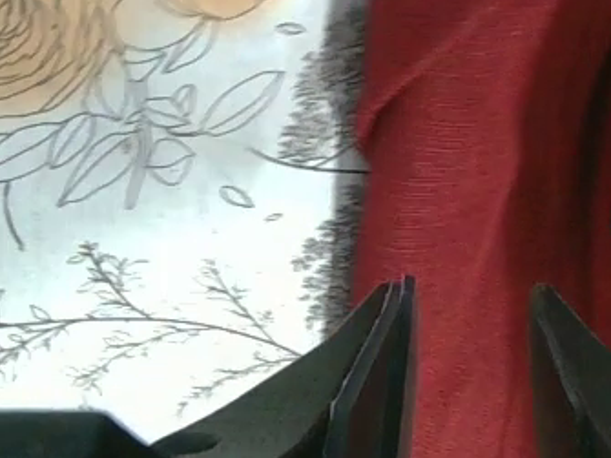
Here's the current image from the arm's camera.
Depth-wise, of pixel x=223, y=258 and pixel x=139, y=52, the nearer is pixel x=139, y=52.
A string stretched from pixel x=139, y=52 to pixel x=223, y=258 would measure 5 centimeters.
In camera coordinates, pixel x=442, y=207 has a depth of 19 centimeters.
